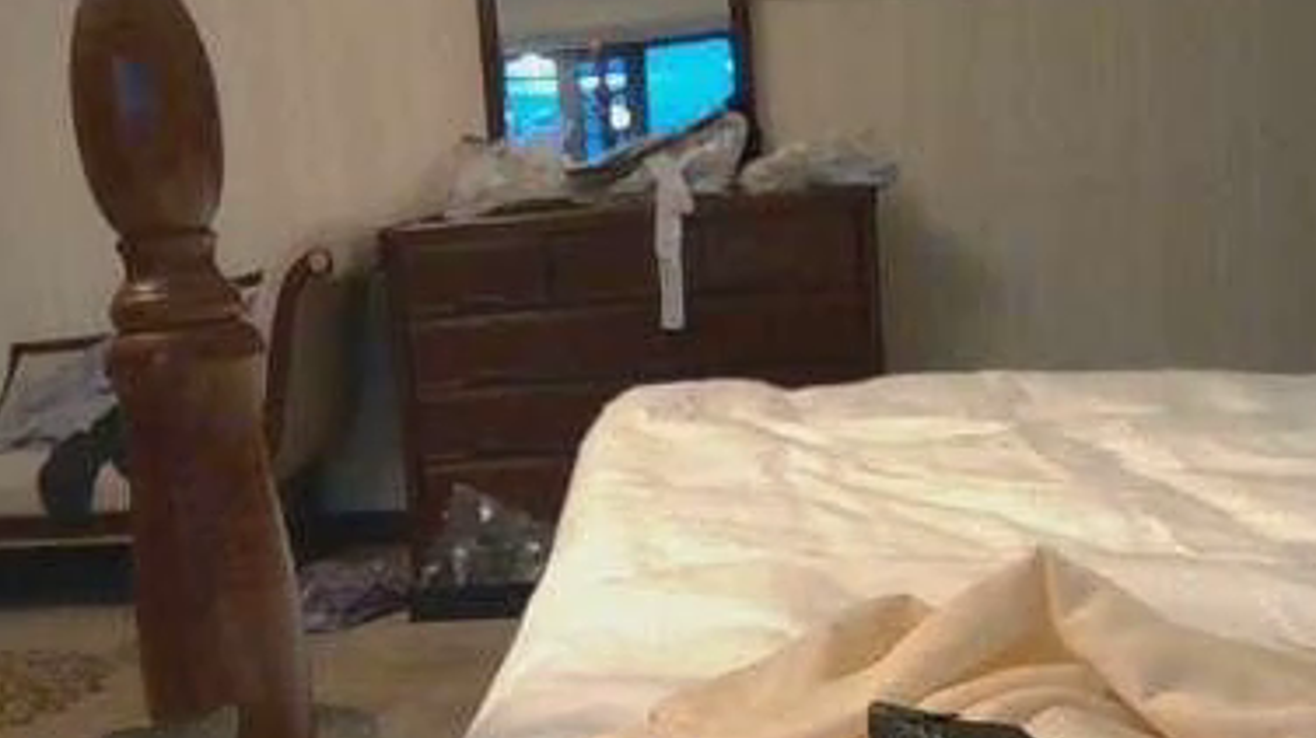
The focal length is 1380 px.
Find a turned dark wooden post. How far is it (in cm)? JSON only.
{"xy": [215, 589], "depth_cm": 77.7}
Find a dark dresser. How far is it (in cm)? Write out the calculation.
Location: (526, 313)
Endpoints: (399, 386), (879, 334)
Apparent span = sqrt((879 - 399)**2 + (386 - 334)**2) = 483 px
Real span ~ 115.4 cm
Depth = focal length * real span / apparent span = 1380 * 115.4 / 483 = 329.7 cm
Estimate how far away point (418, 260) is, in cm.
334.6
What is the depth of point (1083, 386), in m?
1.655
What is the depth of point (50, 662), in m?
3.076
